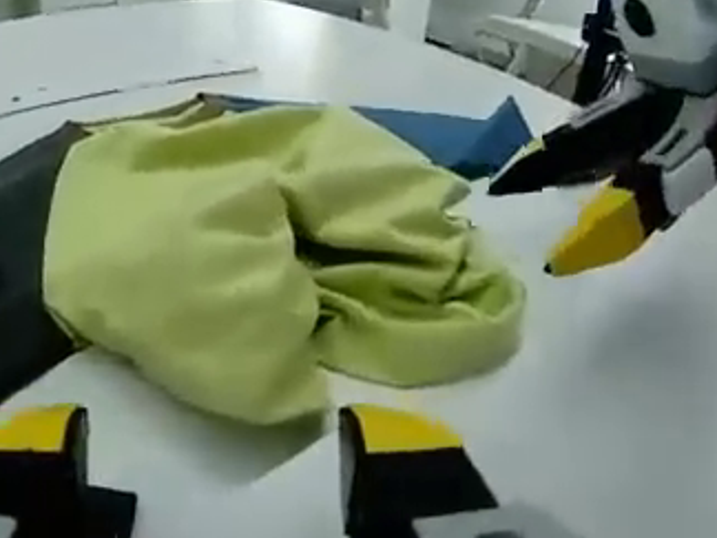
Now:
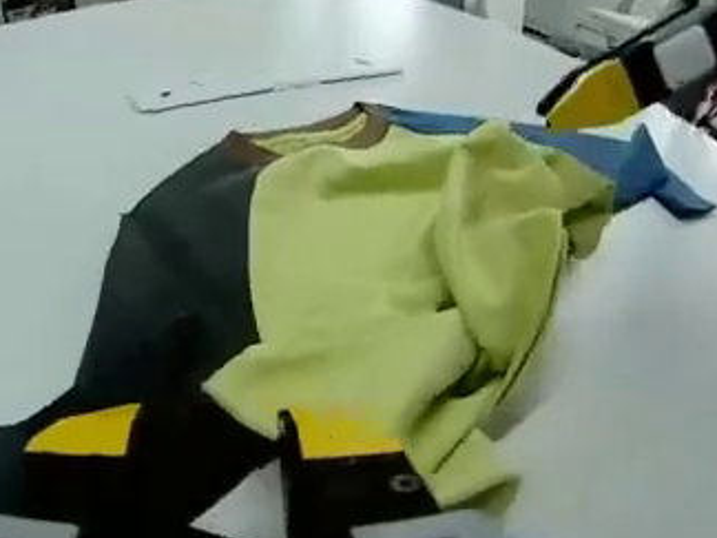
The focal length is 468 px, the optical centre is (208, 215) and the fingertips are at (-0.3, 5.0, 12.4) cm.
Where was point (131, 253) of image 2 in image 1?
out of view
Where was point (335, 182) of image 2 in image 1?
[145, 156]
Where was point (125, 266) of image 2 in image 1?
out of view
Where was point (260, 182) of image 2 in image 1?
[74, 162]
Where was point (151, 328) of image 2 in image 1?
out of view
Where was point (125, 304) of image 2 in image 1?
out of view
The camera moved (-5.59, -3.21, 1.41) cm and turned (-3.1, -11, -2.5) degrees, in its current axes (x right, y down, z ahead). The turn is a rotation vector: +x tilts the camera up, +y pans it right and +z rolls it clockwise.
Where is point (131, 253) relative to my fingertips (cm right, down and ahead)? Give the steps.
Match in image 1: out of view, so can't triangulate
Estimated depth ≈ 23.3 cm
Right of the camera = (x − centre x) × depth / focal length = (131 − 208) × 23.3 / 468 = -3.8 cm
Down from the camera = (y − centre y) × depth / focal length = (253 − 215) × 23.3 / 468 = 1.9 cm
From the fingertips = (right, down, depth) − fingertips = (-3.8, 1.9, 23.3) − (-0.3, 5.0, 12.4) = (-3.5, -3.1, 10.9) cm
If I closed now, would that point be between the fingertips? no
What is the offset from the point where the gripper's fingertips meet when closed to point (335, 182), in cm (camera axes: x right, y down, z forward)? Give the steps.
Match in image 1: (145, 156)
Lens distortion: small
Without the rotation = (145, 156) rotated by (3.1, 11, 2.5) degrees = (238, 130)
Disparity in x = 238 − 335 = -97 px
Pixels from centre = 238 − 208 = 30 px
Depth = (focal length × move right − pixels from centre × move ahead) / disparity = (468 × (-5.59) − 30 × 1.41) / (-97) = (-2616.12 − 42.3) / (-97) = -2658.42 / (-97) = 27.4 cm
Right of the camera ≈ 7.6 cm
Down from the camera ≈ -2.0 cm
From the fingertips = (right, down, depth) − fingertips = (7.6, -2.0, 27.4) − (-0.3, 5.0, 12.4) = (7.9, -7.0, 15.0) cm
If I closed now, would that point be between the fingertips? no
